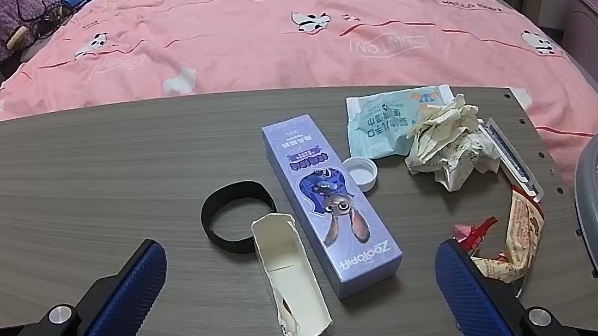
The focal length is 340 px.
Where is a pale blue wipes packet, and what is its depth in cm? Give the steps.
Pixel: (380, 119)
Endpoints: (396, 90), (405, 155)
Size in pixels = sqrt((405 - 396)^2 + (155 - 90)^2) = 66 px
Physical size: about 5.8 cm
Distance = focal length * physical size / size in pixels = 340 * 5.8 / 66 = 29.9 cm
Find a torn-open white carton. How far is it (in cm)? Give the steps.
Pixel: (294, 282)
Endpoints: (268, 287), (313, 271)
Size in pixels = sqrt((313 - 268)^2 + (287 - 271)^2) = 48 px
Physical size: about 2.7 cm
Distance = focal length * physical size / size in pixels = 340 * 2.7 / 48 = 19.1 cm
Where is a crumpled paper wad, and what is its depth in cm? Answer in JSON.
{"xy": [448, 141], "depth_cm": 24.0}
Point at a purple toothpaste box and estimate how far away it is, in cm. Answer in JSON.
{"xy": [326, 201], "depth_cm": 22.5}
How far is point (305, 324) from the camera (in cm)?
16.5
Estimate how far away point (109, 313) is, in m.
0.069
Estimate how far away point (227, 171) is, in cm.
29.2
